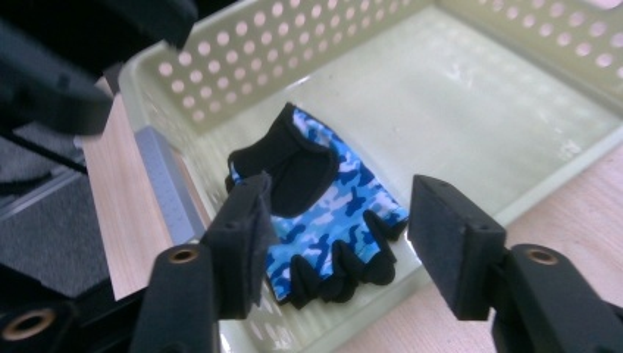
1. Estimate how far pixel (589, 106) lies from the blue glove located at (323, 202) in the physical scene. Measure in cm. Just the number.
20.3
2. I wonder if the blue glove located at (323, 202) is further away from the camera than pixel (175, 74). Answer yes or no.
no
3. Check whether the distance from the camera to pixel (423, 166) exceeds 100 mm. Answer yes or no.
yes
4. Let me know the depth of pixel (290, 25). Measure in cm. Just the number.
24.7
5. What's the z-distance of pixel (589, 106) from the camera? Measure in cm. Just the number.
22.5
